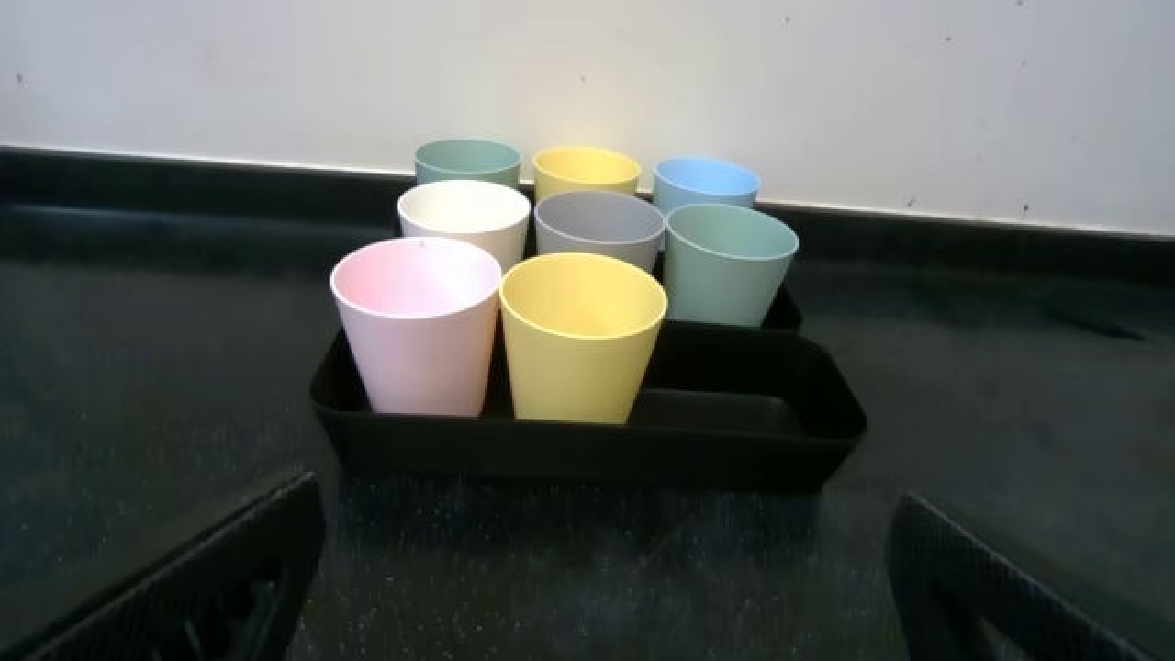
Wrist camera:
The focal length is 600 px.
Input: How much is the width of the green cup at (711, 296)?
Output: 66 millimeters.
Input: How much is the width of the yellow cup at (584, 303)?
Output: 63 millimeters.
